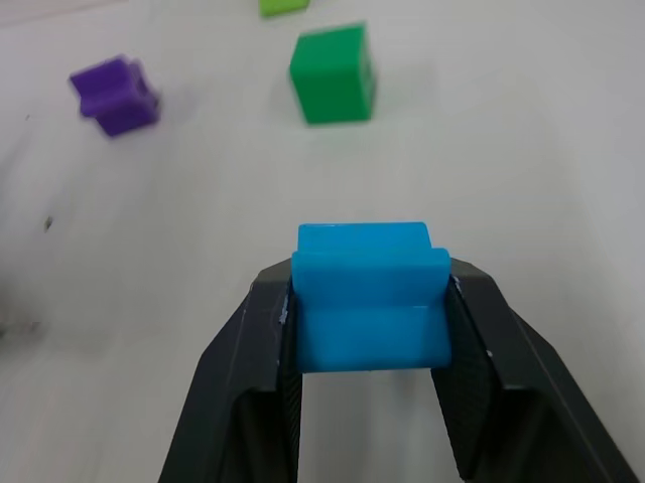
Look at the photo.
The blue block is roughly 2.9 cm across.
